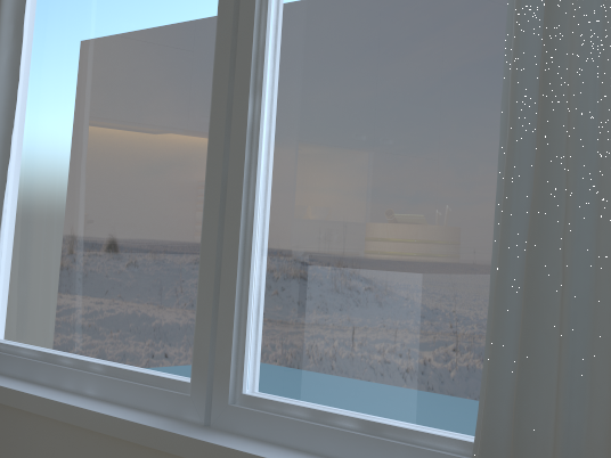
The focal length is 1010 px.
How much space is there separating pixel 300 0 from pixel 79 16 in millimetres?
1061

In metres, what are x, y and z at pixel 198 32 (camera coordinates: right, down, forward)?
(-0.29, -0.54, 2.78)

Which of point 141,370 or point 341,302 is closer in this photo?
point 341,302

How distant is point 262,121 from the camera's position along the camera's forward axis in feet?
8.36

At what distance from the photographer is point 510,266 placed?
5.76 feet

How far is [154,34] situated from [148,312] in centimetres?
79

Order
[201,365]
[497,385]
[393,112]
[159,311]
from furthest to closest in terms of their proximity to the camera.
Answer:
[159,311] → [201,365] → [393,112] → [497,385]

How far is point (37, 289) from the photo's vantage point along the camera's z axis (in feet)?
10.9

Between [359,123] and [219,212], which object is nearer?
[359,123]

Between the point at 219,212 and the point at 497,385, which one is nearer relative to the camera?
the point at 497,385

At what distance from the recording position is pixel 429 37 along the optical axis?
216 centimetres

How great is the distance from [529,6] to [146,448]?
1.54m

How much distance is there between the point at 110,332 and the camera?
3.01 m

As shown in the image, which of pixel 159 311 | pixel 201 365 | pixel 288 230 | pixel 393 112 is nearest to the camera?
pixel 393 112

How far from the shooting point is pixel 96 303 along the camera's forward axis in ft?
10.1

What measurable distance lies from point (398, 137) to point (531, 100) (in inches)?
19.2

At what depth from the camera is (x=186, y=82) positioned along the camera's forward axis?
281 cm

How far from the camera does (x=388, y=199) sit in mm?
2228

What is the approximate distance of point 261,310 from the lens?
8.28 feet

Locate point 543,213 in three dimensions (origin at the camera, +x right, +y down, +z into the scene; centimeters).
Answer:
(40, -2, 168)

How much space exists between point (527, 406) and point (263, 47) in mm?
1240

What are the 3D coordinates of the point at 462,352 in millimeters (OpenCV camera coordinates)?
(317, 249, 2059)

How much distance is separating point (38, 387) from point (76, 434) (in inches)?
11.2
